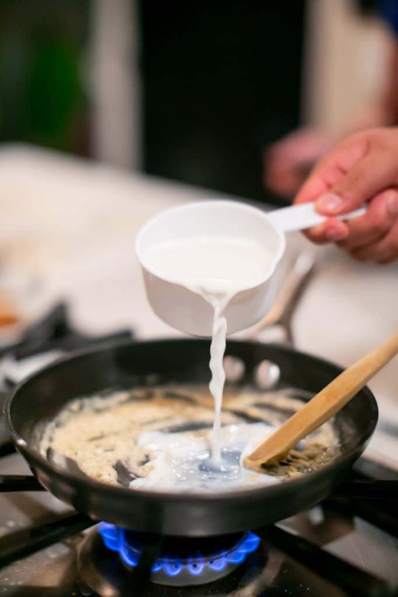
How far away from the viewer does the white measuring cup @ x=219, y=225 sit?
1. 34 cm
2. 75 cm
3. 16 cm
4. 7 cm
2
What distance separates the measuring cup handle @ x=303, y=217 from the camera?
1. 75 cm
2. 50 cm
1
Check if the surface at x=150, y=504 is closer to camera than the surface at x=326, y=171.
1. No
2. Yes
2
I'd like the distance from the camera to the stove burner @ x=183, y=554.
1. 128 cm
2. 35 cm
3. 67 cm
3
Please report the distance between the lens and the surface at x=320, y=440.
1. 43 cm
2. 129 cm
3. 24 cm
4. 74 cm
4
